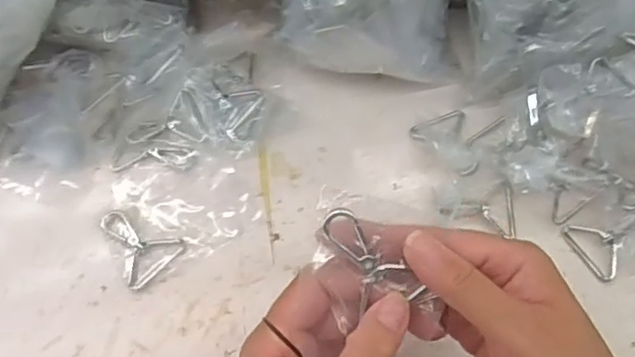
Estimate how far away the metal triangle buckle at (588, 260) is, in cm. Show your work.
Endpoints: (565, 225), (614, 279)
True size ≈ 5.3 cm
Size in the image = sqrt((614 - 565)^2 + (279 - 225)^2) = 73 px
Focal length ≈ 570 px
Depth = focal length * true size / size in the image = 570 * 5.3 / 73 = 41.4 cm
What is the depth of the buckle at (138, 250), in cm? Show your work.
Endpoints: (110, 210), (163, 271)
True size ≈ 5.9 cm
Size in the image = sqrt((163 - 110)^2 + (271 - 210)^2) = 81 px
Depth = focal length * true size / size in the image = 570 * 5.9 / 81 = 41.5 cm
